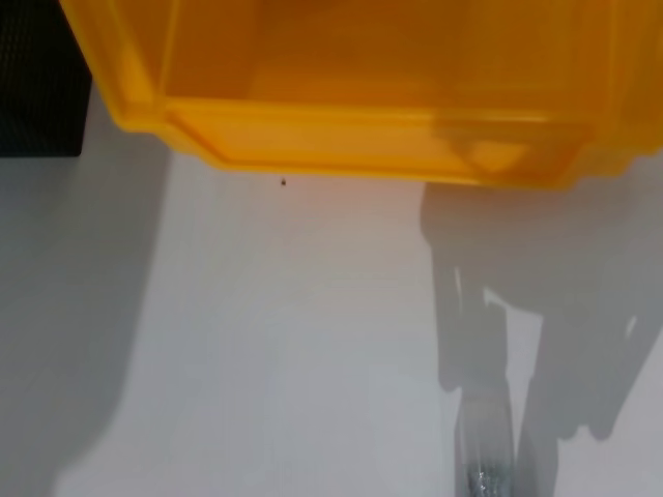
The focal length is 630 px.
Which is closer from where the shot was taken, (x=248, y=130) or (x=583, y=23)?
(x=248, y=130)

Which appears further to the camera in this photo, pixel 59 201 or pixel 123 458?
pixel 59 201

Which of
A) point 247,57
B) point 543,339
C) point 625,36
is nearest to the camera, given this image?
point 625,36

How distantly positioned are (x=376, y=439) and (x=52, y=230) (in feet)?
0.478

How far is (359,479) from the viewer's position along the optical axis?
0.201 m

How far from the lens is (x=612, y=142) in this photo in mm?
157

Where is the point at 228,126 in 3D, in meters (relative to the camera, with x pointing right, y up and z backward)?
(-0.031, 0.034, -0.176)

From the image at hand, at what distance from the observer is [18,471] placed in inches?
8.77

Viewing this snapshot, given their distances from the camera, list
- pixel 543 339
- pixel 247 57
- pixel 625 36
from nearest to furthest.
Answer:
pixel 625 36 < pixel 543 339 < pixel 247 57

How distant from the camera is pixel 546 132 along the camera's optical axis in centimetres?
15.8

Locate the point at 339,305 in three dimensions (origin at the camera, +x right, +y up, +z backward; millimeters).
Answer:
(0, -19, -215)

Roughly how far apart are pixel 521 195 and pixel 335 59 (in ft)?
0.275

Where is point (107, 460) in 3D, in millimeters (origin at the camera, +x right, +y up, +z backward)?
(-79, -72, -218)

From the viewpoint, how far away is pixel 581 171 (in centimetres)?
17.7

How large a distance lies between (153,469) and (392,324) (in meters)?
0.094

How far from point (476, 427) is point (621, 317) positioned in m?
0.057

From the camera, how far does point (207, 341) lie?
221 mm

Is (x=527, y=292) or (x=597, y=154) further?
(x=527, y=292)

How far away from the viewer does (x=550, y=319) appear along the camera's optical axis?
201mm

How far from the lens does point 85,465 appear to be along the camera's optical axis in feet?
0.718

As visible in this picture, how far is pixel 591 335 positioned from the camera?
19.8 centimetres

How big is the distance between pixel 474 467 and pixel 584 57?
0.135 m

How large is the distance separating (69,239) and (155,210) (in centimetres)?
3.5
